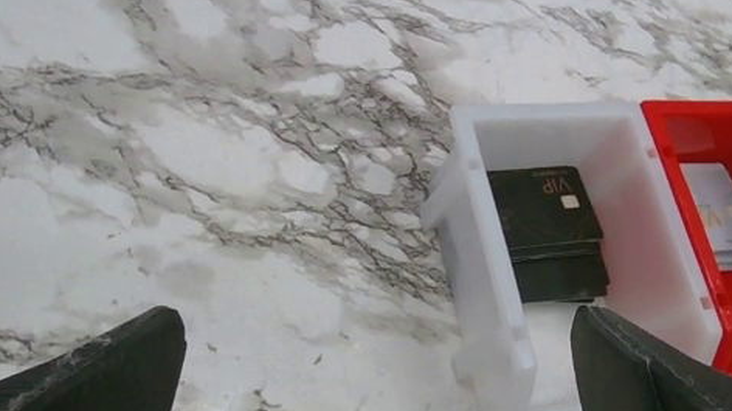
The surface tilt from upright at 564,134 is 2 deg.
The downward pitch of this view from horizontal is 62 deg.
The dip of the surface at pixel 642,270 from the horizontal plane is 89 deg.
